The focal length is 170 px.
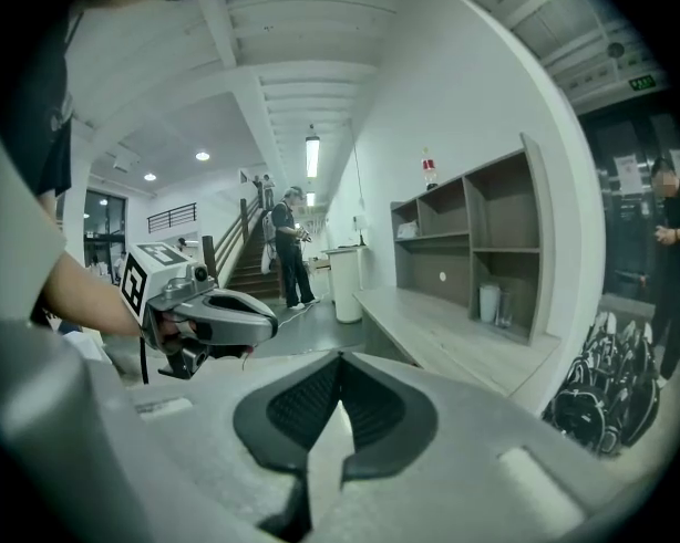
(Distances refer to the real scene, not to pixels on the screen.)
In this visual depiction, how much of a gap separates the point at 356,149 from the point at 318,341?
7.731 ft

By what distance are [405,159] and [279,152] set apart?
2.470m

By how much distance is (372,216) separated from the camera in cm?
176.5

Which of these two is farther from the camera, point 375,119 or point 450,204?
point 375,119

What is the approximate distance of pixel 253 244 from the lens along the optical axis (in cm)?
421.8

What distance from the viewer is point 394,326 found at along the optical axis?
609 millimetres

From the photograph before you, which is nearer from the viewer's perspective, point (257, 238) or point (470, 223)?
point (470, 223)

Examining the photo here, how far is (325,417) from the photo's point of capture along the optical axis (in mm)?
85

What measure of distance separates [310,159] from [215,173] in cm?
271.0

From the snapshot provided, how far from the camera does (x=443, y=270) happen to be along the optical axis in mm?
830

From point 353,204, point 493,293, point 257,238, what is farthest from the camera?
point 257,238

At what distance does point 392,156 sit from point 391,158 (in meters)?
0.023

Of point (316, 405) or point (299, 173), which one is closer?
point (316, 405)

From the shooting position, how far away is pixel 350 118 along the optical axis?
1906 mm

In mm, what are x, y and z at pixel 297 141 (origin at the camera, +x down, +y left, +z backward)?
(-2155, 714, -2291)

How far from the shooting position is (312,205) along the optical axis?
430.3cm

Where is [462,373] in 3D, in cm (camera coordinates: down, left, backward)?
(24.7, -29.3, -31.1)

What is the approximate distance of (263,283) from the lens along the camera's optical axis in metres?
3.105

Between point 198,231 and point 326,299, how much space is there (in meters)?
2.732

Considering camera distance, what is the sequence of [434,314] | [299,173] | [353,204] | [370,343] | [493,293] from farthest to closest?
[299,173] > [353,204] > [370,343] > [434,314] > [493,293]

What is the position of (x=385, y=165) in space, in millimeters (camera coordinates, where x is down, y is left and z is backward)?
(-932, -400, -1281)

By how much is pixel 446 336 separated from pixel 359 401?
537mm

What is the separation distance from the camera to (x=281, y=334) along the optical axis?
60.92 inches
